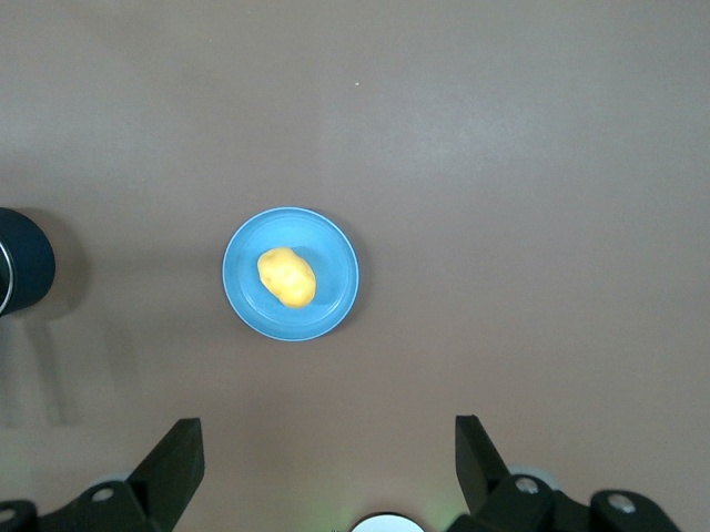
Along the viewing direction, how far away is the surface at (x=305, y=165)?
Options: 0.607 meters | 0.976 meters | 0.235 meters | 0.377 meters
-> 0.607 meters
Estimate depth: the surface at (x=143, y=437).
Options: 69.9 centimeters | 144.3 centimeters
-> 69.9 centimeters
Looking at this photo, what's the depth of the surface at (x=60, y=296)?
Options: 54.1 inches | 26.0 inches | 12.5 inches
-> 26.0 inches
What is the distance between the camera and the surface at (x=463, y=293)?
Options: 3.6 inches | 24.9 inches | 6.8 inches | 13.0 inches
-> 24.9 inches
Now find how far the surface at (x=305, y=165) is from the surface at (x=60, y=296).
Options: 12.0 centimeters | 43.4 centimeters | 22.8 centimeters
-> 43.4 centimeters
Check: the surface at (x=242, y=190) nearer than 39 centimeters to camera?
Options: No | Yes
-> No
